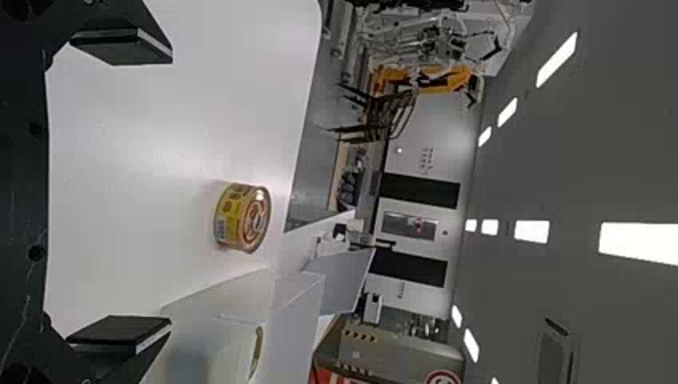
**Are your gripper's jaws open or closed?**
Your gripper's jaws are open, with a wide gap between them.

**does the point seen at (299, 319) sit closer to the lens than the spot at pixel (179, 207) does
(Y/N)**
N

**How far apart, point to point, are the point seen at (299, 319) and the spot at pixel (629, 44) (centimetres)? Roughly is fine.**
423 centimeters

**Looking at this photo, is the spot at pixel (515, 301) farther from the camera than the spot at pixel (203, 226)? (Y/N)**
Y

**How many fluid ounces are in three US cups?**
Three US cups hold 24 US fluid ounces.

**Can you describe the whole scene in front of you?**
The view is turned sideways and shows a white table with a short yellow tin on it, next to a pale translucent container. Your two dark gripper jaws reach in from the left edge. Beyond the table is a large indoor room with chairs, equipment, a pale wall with dark panels, and bright ceiling lights.

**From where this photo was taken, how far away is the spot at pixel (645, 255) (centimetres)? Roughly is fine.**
241 centimeters

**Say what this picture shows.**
It shows a sideways view from your gripper of a small yellow tin on a white table in a large, brightly lit workspace.

